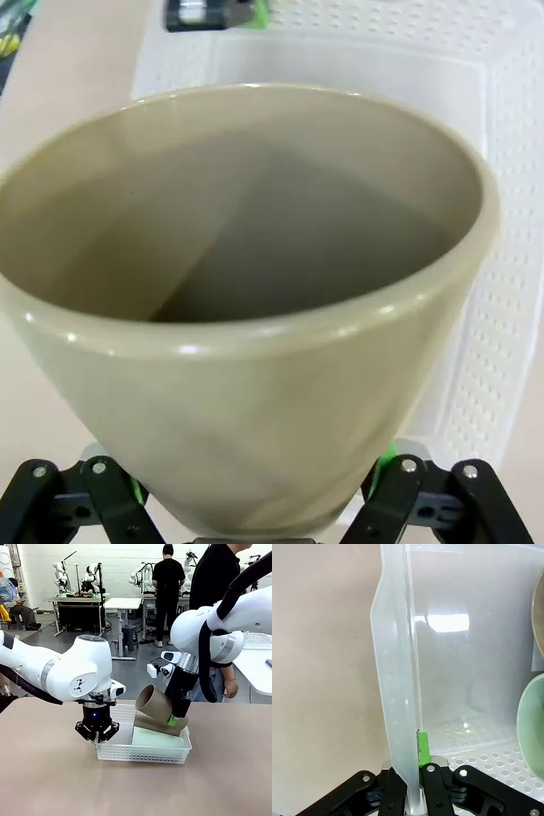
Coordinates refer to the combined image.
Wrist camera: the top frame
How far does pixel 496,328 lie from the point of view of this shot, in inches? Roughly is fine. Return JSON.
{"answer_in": 8}
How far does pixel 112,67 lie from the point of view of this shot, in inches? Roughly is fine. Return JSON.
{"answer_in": 11}
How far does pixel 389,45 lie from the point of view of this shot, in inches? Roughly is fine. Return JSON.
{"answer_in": 10}
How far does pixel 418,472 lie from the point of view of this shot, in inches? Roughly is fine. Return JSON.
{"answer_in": 4}
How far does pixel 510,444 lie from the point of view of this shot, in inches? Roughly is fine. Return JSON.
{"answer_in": 10}
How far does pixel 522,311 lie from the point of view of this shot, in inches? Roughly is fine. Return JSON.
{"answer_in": 7}
